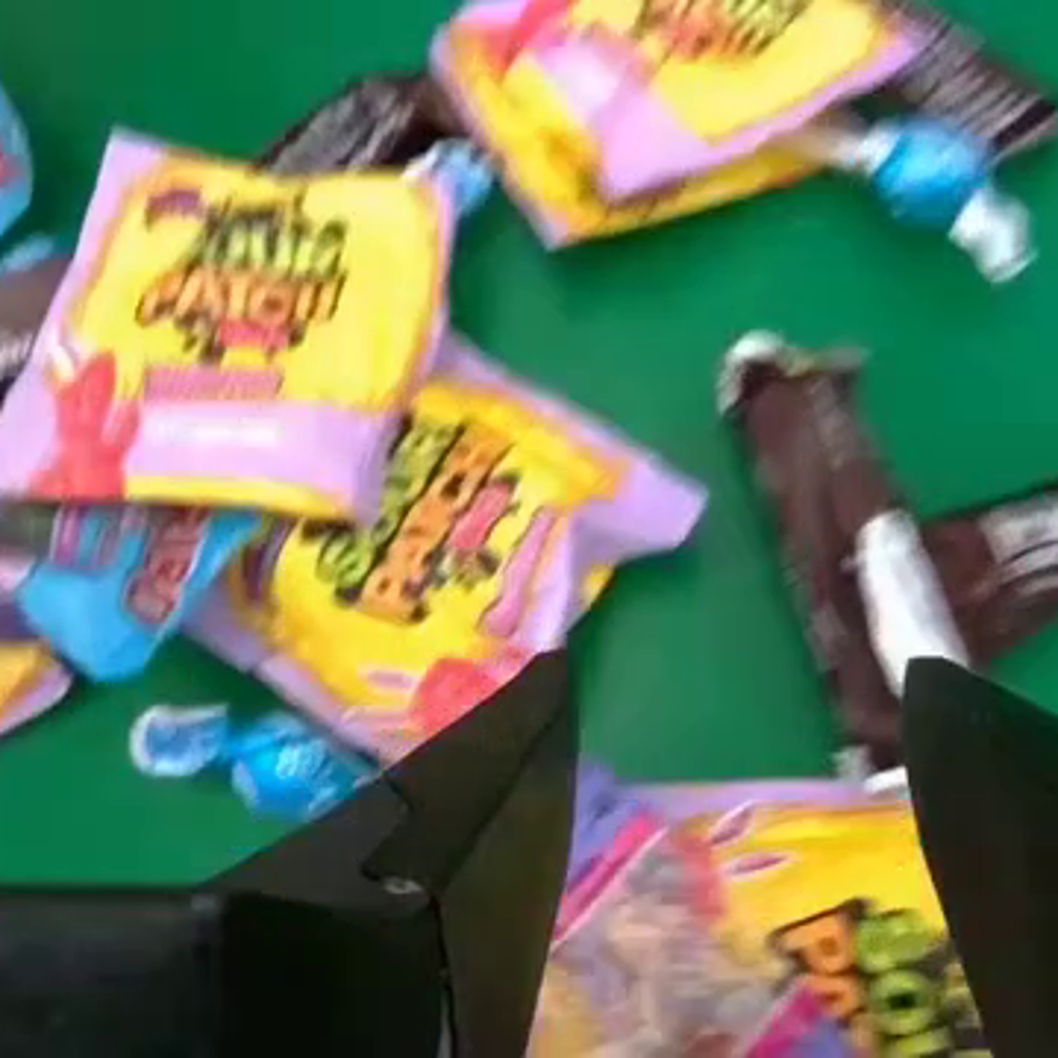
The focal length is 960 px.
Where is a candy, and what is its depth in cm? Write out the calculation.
Pixel: (233, 351)
Opposite edges: (47, 313), (431, 364)
Apparent span = sqrt((431 - 47)^2 + (364 - 313)^2) = 387 px
Real span: about 7.7 cm
Depth = focal length * real span / apparent span = 960 * 7.7 / 387 = 19.1 cm
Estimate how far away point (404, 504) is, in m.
0.175
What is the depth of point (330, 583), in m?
0.171
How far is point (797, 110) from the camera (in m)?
0.205
